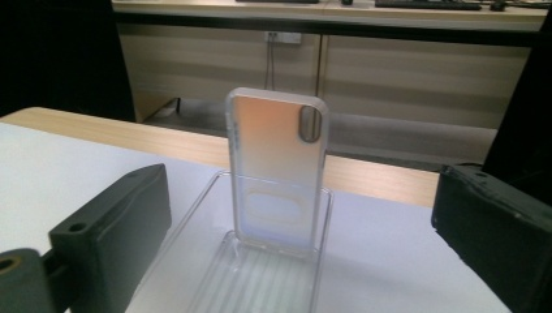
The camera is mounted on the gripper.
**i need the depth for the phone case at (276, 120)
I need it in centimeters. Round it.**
~20 centimeters

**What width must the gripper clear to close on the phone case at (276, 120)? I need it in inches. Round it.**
~3 inches

